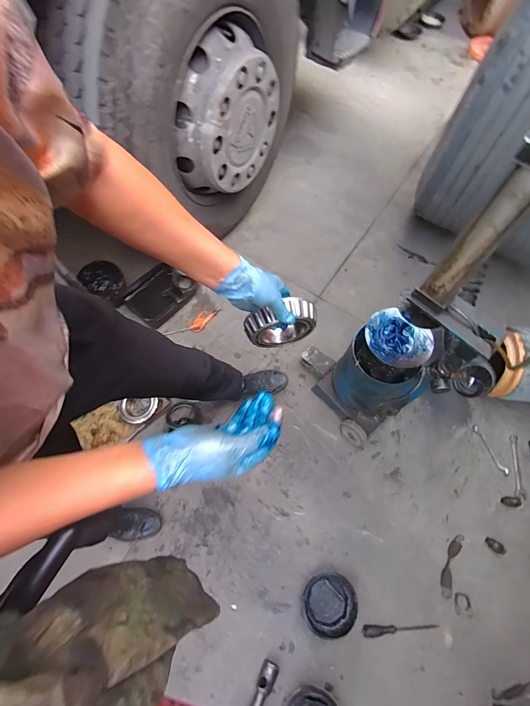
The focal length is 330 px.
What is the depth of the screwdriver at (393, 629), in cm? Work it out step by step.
Edge pixels: (362, 627), (438, 627)
Actual size across the view ≈ 23.0 cm
Apparent size = 438 - 362 = 76 px
Depth = focal length · actual size / apparent size = 330 · 23.0 / 76 = 99.9 cm
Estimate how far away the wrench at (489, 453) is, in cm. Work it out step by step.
Edge pixels: (472, 426), (508, 476)
Actual size across the view ≈ 23.0 cm
Apparent size = √((508 - 472)² + (476 - 426)²) = 62 px
Depth = focal length · actual size / apparent size = 330 · 23.0 / 62 = 122.4 cm
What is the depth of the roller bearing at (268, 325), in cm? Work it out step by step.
Edge pixels: (248, 338), (315, 309)
Actual size across the view ≈ 13.7 cm
Apparent size = √((315 - 248)² + (338 - 309)²) = 73 px
Depth = focal length · actual size / apparent size = 330 · 13.7 / 73 = 61.9 cm
